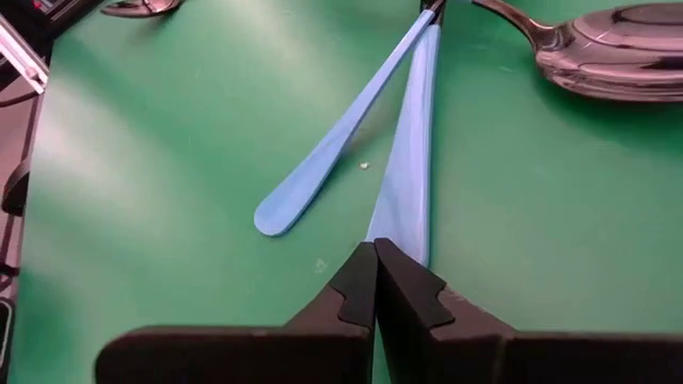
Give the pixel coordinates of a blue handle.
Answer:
[411,182]

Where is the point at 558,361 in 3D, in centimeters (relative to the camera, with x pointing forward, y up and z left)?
(3.4, -1.7, -2.2)

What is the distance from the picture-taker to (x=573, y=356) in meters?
0.034

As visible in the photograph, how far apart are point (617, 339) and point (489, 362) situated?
13mm

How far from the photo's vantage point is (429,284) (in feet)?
0.244

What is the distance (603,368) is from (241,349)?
0.120ft

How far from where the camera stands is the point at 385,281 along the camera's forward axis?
0.084 meters

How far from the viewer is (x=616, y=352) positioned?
34 millimetres

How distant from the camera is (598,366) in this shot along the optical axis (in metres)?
0.034

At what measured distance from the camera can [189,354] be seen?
3.4cm

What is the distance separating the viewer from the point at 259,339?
0.111 ft

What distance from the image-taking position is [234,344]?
0.034 meters

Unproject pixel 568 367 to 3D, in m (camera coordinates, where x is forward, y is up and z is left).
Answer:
(0.034, -0.018, -0.023)
